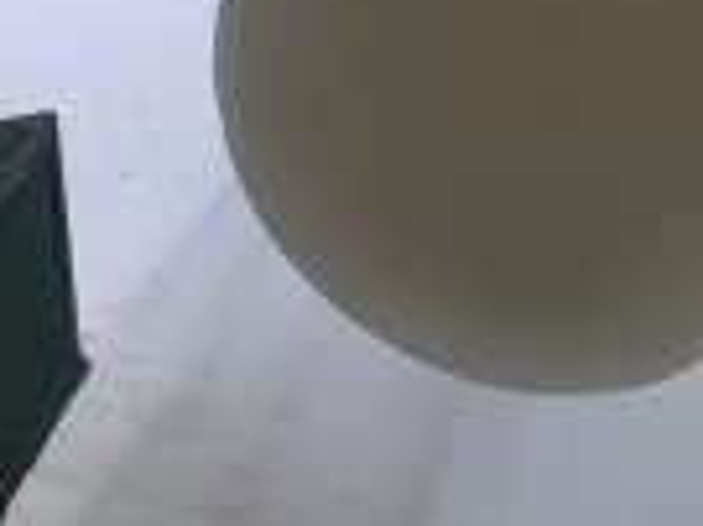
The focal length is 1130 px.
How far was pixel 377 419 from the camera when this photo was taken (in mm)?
290

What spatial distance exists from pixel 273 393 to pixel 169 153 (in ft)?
0.402

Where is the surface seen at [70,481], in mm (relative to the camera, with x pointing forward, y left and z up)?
(261, 63, -49)

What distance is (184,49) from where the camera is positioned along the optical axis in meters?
0.450

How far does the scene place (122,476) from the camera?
0.866 ft

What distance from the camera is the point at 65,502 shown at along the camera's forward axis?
0.256 meters

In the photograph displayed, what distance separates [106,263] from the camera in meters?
0.329

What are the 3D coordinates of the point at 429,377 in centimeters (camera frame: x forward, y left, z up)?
(30.4, -2.1, -3.0)

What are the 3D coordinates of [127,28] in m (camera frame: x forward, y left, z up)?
(0.459, 0.091, 0.096)

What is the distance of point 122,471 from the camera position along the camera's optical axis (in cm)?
26.6

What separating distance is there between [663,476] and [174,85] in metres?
0.234

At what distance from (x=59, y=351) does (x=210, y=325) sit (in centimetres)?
21.0

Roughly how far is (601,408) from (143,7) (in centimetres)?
27.9

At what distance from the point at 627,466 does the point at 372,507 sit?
0.224 feet

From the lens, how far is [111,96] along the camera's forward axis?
41.1cm

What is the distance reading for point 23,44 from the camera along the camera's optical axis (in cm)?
43.6

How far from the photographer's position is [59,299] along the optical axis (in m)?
0.102
